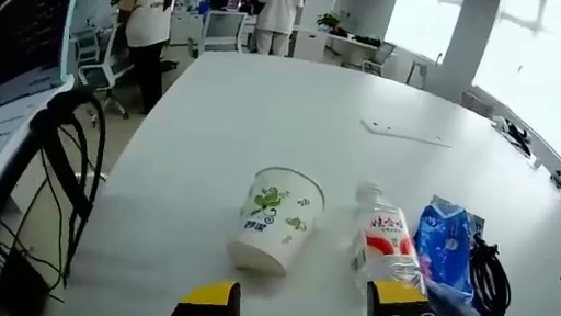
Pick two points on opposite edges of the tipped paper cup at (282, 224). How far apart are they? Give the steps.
Real span ≈ 5.6 cm
Endpoints: (242, 208), (307, 235)
Span in the image = √((307 - 242)² + (235 - 208)²) = 70 px
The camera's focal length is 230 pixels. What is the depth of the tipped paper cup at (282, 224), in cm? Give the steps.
Depth = focal length × real span / span in the image = 230 × 5.6 / 70 = 18.4 cm
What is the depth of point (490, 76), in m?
1.888
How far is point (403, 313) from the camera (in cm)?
7.5
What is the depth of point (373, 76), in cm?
94.6
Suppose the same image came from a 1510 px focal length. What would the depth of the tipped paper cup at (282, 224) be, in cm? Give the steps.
Depth = focal length × real span / span in the image = 1510 × 5.6 / 70 = 120.8 cm
